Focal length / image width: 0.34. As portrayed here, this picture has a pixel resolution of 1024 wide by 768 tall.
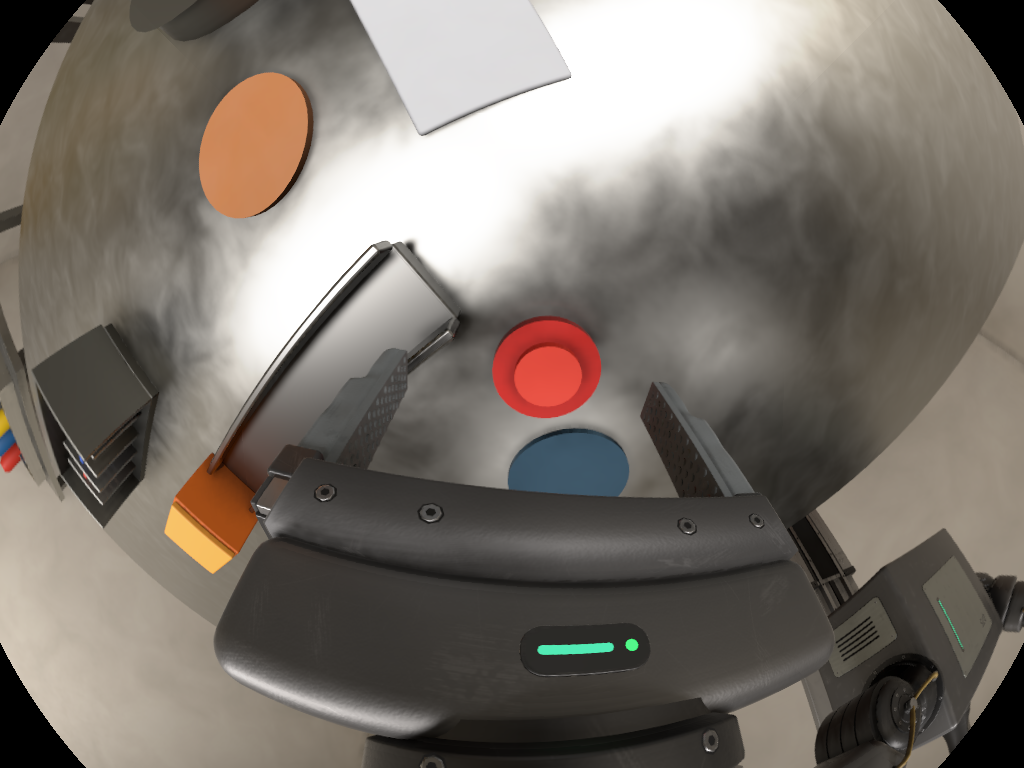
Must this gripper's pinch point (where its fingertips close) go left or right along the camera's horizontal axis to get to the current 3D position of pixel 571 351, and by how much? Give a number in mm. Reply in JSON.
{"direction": "right", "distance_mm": 23}

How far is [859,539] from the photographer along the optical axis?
0.817 metres

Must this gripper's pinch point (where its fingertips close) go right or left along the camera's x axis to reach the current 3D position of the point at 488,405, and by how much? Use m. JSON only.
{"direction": "left", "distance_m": 0.023}

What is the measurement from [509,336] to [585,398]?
2.26 inches

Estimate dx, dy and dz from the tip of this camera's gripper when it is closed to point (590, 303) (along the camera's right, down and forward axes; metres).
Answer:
(0.033, -0.043, 0.024)

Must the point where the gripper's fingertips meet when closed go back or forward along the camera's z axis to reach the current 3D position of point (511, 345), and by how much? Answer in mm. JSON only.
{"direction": "forward", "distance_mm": 28}

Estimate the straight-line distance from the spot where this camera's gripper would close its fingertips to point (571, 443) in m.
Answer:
0.079

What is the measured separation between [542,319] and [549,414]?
5.7cm

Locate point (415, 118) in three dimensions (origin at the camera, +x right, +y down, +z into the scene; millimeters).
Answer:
(-46, -126, 126)

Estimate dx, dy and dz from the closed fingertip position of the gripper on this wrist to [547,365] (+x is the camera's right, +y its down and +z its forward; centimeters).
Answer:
(1.0, -1.0, 2.7)

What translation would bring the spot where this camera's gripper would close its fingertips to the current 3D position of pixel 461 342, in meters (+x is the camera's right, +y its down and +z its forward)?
(-0.036, -0.023, 0.036)

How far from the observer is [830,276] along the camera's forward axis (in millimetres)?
158

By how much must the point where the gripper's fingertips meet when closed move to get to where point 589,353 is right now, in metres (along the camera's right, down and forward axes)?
(0.033, -0.017, 0.029)

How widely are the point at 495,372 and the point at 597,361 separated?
0.056m

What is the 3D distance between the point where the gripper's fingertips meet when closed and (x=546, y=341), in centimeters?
3.6

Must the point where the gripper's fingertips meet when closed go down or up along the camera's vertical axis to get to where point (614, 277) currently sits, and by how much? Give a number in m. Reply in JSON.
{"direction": "up", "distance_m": 0.056}

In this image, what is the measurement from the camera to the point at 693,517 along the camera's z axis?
62 millimetres

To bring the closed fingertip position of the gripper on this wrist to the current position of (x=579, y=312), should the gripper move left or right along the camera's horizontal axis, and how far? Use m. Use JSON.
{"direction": "right", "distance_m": 0.028}

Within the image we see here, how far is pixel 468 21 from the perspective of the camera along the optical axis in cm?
9.9

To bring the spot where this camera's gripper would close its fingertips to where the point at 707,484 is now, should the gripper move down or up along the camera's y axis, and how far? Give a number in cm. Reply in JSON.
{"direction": "down", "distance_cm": 3.2}
